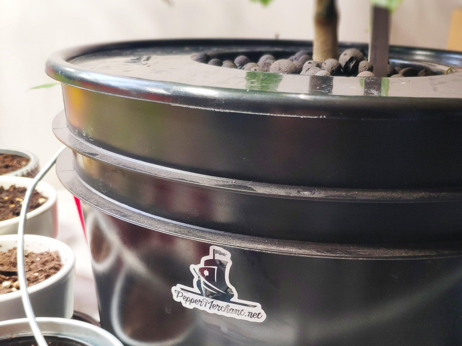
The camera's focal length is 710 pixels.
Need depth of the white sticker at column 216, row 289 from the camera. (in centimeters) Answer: ~35.5 cm
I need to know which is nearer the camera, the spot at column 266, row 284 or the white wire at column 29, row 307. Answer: the spot at column 266, row 284
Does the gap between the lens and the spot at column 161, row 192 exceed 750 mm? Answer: no
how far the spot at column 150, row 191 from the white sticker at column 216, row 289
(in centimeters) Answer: ~6.0 cm
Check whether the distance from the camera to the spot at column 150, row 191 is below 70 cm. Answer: yes
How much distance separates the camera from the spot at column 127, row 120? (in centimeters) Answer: ~35.0 cm
